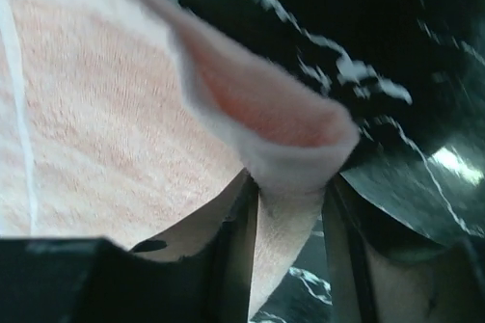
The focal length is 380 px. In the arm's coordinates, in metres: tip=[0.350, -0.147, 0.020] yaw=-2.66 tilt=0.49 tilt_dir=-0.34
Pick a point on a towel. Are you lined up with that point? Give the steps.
Towel: at (127, 110)
Going straight down, the gripper lands at: (288, 175)
Error right in the image ~ -0.077 m
Error up in the image ~ 0.015 m
Image right, in the arm's axes = (cos(yaw), sin(yaw)) = (cos(-2.66), sin(-2.66)) = (-0.886, -0.463)
Image up, in the arm's axes = (-sin(yaw), cos(yaw)) = (0.463, -0.886)
Move = error right * image right + error up * image up = -0.077 * (-0.886, -0.463) + 0.015 * (0.463, -0.886) = (0.075, 0.022) m
Goal = tip + move = (0.350, -0.147) + (0.075, 0.022) = (0.425, -0.125) m
Distance to move = sqrt(0.075**2 + 0.022**2) = 0.078 m
Lined up (within 0.02 m)? 0.078 >= 0.02, so no
